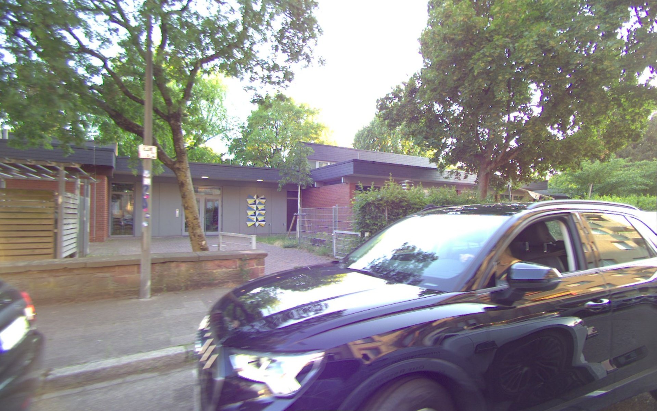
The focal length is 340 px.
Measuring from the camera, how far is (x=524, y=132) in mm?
10043

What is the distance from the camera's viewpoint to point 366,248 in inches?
127

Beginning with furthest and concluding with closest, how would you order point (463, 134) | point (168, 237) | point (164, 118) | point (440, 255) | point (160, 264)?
1. point (168, 237)
2. point (463, 134)
3. point (164, 118)
4. point (160, 264)
5. point (440, 255)

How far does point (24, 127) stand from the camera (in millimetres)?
8052

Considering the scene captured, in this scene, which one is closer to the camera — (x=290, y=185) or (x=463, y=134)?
(x=463, y=134)

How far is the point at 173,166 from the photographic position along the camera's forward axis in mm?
7650

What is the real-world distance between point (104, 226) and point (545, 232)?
1751 centimetres

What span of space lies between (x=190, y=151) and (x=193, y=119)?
32995 mm

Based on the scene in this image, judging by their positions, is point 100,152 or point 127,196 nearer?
point 100,152

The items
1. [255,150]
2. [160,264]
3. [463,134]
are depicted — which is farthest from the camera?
[255,150]

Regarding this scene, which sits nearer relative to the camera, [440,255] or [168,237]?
[440,255]

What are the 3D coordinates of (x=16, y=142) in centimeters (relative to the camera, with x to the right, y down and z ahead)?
(-819, -164, 877)

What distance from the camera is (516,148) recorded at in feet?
42.8

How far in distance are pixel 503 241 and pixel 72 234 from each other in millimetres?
10293

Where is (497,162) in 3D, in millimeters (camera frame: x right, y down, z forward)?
(6531, -1720, 13241)

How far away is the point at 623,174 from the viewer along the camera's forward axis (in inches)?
866

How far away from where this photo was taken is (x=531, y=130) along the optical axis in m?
10.1

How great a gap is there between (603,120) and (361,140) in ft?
165

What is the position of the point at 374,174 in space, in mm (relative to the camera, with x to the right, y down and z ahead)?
(2310, -1709, 17877)

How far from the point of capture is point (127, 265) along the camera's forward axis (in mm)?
5706

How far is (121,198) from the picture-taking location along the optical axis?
18.8 meters

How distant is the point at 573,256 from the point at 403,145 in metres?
65.4

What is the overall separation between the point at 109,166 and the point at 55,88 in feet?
37.6
